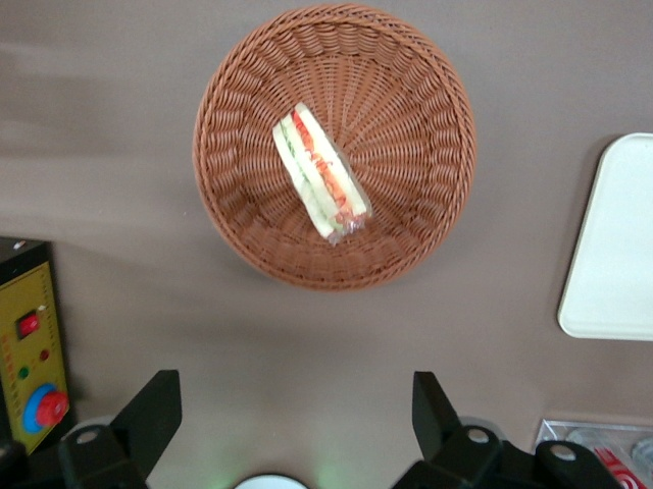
the basket at (418, 113) observed depth (millimetres)	434
gripper lateral delta to the sandwich at (321, 171) (millimetres; positive means right)	6
the sandwich at (321, 171) z distance from camera (millimetres)	375
offset from gripper axis to the basket at (418, 113) (millimetres; positive means right and down)	(112, -155)
